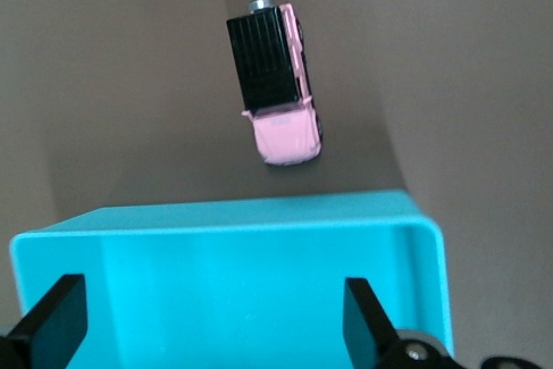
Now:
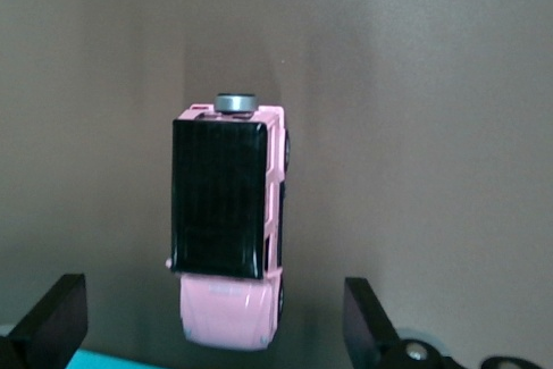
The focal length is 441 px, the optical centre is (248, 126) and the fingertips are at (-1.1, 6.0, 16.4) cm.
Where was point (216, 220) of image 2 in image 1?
[264, 71]
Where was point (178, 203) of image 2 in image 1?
[240, 67]
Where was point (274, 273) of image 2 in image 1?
[307, 99]
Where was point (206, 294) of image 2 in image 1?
[270, 126]
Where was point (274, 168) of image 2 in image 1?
[292, 37]
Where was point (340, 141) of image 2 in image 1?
[334, 20]
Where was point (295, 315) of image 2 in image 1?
[334, 142]
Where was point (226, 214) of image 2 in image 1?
[268, 65]
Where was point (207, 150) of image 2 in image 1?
[249, 31]
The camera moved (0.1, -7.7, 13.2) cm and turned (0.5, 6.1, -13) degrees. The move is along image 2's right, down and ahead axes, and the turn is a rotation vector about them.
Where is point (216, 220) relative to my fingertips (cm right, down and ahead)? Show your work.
Same point in image 1: (264, 71)
Lens distortion: small
Without the rotation = (264, 71) rotated by (-0.5, -6.1, 13) degrees = (229, 75)
Disparity in y = 75 - 220 = -145 px
Pixels from centre = 75 - 126 = -51 px
Depth = (focal length * move down - pixels from centre * move ahead) / disparity = (441 * (-7.7) - (-51) * 13.2) / (-145) = (-3395.7 - (-673.2)) / (-145) = -2722.5 / (-145) = 18.8 cm
Right of the camera = (x - centre x) * depth / focal length = (216 - 248) * 18.8 / 441 = -1.4 cm
Down from the camera = (y - centre y) * depth / focal length = (220 - 126) * 18.8 / 441 = 4.0 cm
Offset = (right, down, depth) - fingertips = (-1.4, 4.0, 18.8) - (-1.1, 6.0, 16.4) = (-0.3, -2.0, 2.4) cm
Between the fingers? no
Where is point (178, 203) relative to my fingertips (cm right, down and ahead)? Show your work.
Same point in image 1: (240, 67)
Lens distortion: small
Without the rotation = (240, 67) rotated by (-0.5, -6.1, 13) degrees = (206, 65)
Disparity in y = 65 - 203 = -138 px
Pixels from centre = 65 - 126 = -61 px
Depth = (focal length * move down - pixels from centre * move ahead) / disparity = (441 * (-7.7) - (-61) * 13.2) / (-138) = (-3395.7 - (-805.2)) / (-138) = -2590.5 / (-138) = 18.8 cm
Right of the camera = (x - centre x) * depth / focal length = (178 - 248) * 18.8 / 441 = -3.0 cm
Down from the camera = (y - centre y) * depth / focal length = (203 - 126) * 18.8 / 441 = 3.3 cm
Offset = (right, down, depth) - fingertips = (-3.0, 3.3, 18.8) - (-1.1, 6.0, 16.4) = (-1.9, -2.7, 2.4) cm
Between the fingers? no
